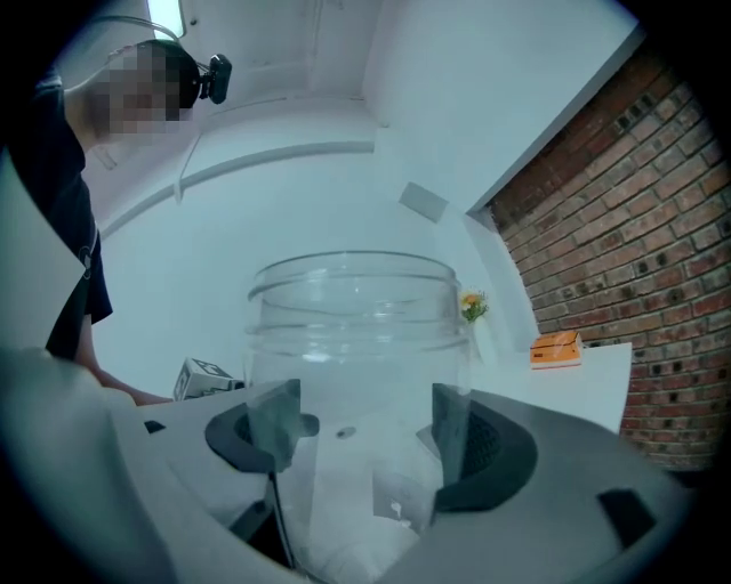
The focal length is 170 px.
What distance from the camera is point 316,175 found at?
0.805 meters

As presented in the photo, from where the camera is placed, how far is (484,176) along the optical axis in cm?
53.4

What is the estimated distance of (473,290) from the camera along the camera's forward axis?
0.596 metres

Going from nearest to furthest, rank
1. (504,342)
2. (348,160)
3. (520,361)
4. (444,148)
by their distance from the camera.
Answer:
1. (520,361)
2. (504,342)
3. (444,148)
4. (348,160)

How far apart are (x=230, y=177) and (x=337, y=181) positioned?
2.064 ft

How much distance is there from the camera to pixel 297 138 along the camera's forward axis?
2.591ft

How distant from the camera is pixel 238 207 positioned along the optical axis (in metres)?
0.672

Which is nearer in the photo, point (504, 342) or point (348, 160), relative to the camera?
point (504, 342)

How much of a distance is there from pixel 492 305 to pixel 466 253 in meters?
0.251

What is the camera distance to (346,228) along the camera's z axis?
73.8 centimetres

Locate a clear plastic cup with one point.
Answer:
[356, 388]

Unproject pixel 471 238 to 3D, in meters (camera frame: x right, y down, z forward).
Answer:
(0.450, -0.235, 0.657)

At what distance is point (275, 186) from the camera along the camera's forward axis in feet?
2.433

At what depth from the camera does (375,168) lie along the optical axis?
889mm

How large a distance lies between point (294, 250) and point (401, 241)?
47.3 centimetres

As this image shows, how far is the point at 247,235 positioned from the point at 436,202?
0.872m

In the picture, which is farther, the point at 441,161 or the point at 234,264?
the point at 441,161

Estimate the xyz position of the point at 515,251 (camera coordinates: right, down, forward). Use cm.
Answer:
(66.9, -18.9, 62.0)
